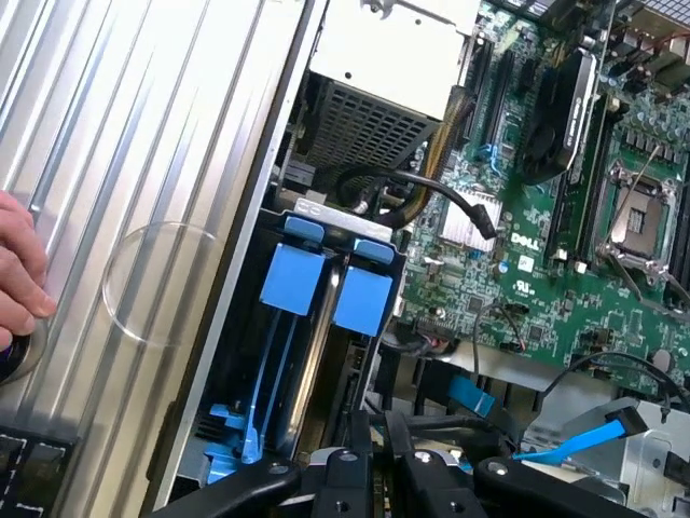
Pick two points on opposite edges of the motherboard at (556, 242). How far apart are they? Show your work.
Actual span ≈ 23.9 cm
Edges: (543, 362), (579, 51)
Span in pixels = √((579 − 543)² + (362 − 51)²) = 313 px
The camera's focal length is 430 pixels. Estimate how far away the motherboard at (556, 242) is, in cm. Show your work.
Depth = focal length × actual span ÷ span in pixels = 430 × 23.9 ÷ 313 = 32.8 cm
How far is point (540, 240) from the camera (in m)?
0.356
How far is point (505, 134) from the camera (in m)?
0.358
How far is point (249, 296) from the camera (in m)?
0.200
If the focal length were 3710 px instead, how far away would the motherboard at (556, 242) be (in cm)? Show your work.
Depth = focal length × actual span ÷ span in pixels = 3710 × 23.9 ÷ 313 = 283.3 cm
